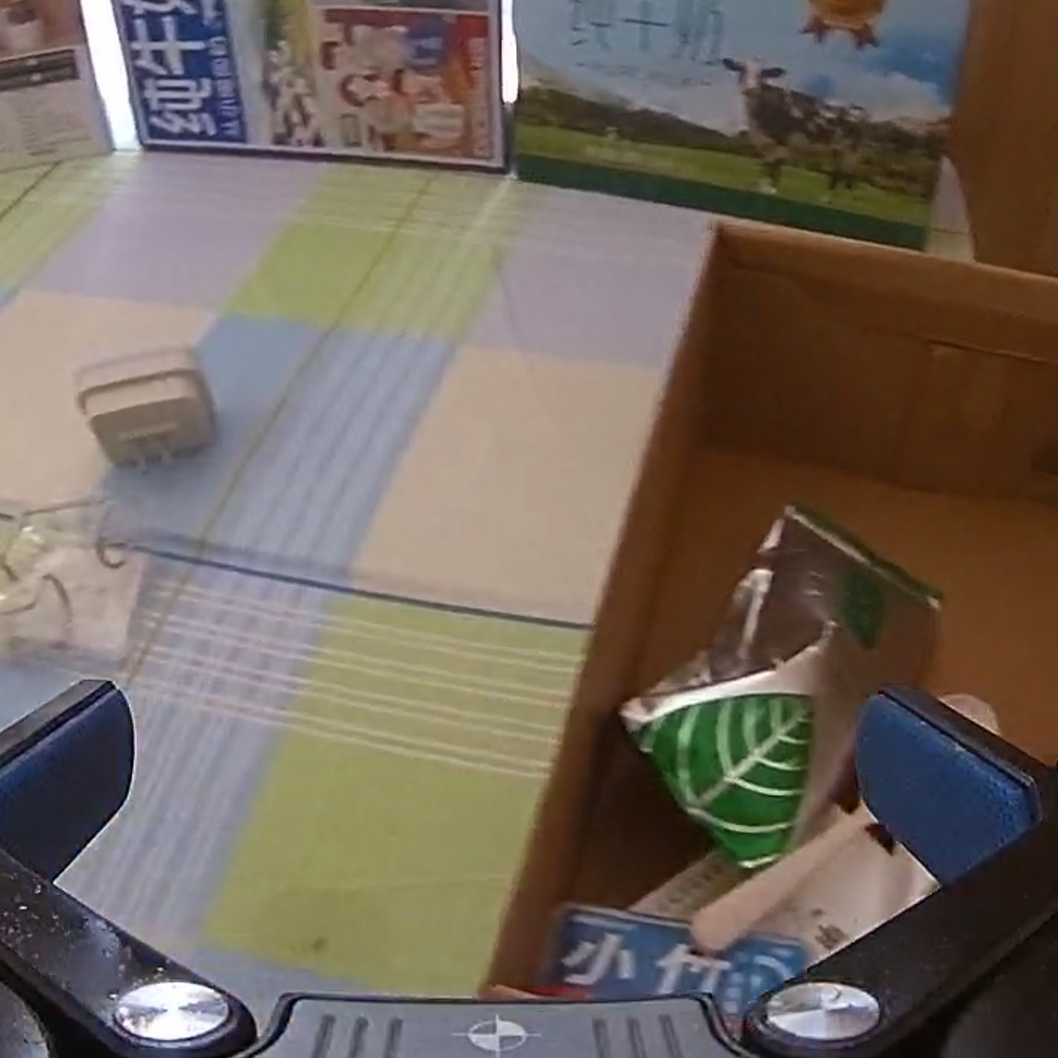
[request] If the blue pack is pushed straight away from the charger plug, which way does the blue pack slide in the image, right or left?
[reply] Right.
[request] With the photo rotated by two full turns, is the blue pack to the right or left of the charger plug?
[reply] Right.
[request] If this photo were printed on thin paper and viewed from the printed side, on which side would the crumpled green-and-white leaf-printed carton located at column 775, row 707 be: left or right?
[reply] Right.
